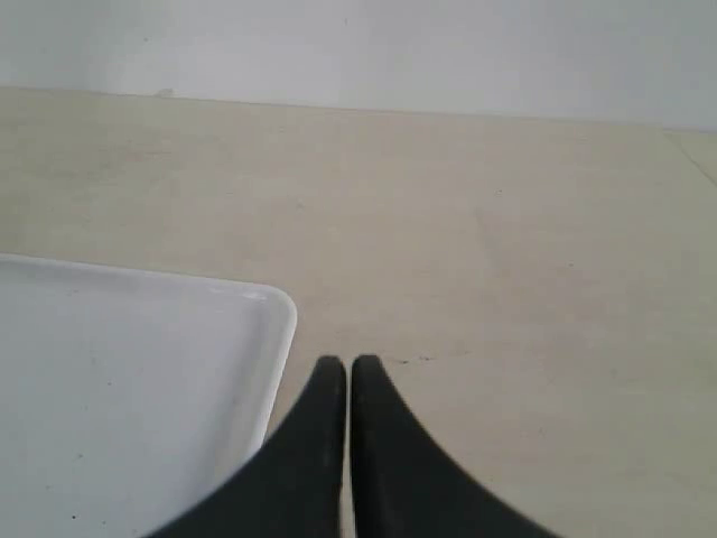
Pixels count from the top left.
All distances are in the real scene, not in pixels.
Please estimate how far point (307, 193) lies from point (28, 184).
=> 9.8 in
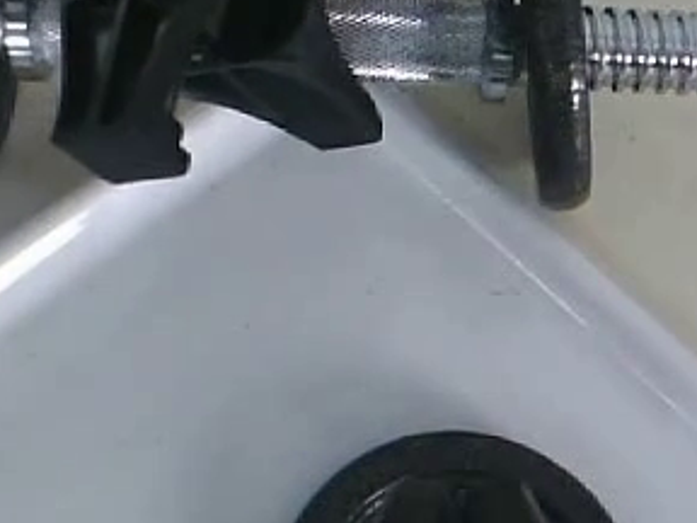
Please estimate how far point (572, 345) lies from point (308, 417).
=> 3.0 in
